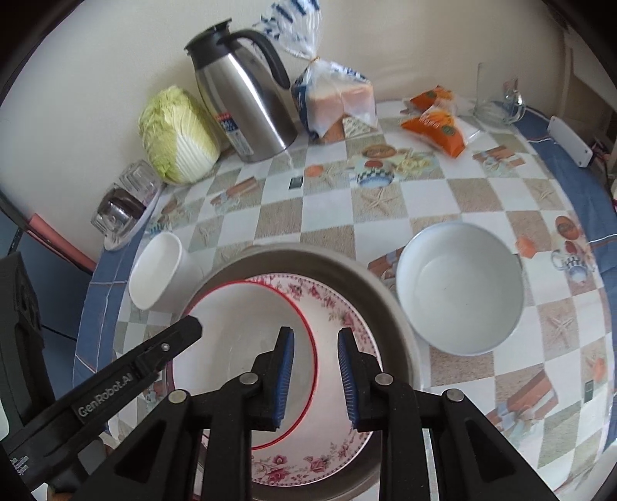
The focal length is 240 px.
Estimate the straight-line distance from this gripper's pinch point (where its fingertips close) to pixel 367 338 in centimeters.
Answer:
4.9

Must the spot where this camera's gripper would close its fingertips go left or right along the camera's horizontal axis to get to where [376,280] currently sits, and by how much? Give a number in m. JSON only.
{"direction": "right", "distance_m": 0.047}

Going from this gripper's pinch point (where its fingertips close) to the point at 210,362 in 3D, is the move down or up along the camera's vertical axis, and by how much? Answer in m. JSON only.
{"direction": "down", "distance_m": 0.025}

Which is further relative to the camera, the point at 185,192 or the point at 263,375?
the point at 185,192

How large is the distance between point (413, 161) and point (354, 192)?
4.17 inches

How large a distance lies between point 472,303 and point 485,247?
0.05m

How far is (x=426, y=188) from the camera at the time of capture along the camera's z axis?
0.874 ft

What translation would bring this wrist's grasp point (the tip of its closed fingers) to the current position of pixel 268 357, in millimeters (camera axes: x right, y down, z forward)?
(-19, -2, -38)

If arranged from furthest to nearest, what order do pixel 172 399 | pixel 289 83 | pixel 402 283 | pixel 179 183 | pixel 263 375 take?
pixel 179 183 → pixel 289 83 → pixel 402 283 → pixel 263 375 → pixel 172 399

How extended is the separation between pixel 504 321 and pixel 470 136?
283 millimetres

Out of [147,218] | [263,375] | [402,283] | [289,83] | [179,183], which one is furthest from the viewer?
[147,218]

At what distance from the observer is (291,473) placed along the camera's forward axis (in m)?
0.13

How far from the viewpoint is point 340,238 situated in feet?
0.90

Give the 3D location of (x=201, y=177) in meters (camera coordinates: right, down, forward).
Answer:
(-0.233, -0.198, 0.427)

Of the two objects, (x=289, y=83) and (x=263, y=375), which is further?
(x=289, y=83)

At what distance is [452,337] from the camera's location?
0.18 m

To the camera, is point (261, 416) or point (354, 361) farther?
point (354, 361)

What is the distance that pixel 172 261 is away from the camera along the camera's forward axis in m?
0.33

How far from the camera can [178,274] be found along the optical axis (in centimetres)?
25.7

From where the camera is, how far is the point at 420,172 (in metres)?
0.28

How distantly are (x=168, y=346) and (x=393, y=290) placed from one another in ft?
0.66

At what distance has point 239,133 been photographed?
34.5 centimetres

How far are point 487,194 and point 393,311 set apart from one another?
0.23 meters

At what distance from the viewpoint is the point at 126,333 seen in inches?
12.68

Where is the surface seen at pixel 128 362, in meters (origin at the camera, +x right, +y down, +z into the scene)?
(-0.090, 0.044, 0.084)

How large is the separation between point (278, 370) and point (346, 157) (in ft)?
1.10

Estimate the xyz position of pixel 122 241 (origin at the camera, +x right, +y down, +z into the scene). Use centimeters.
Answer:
(-47.7, -7.7, 45.0)
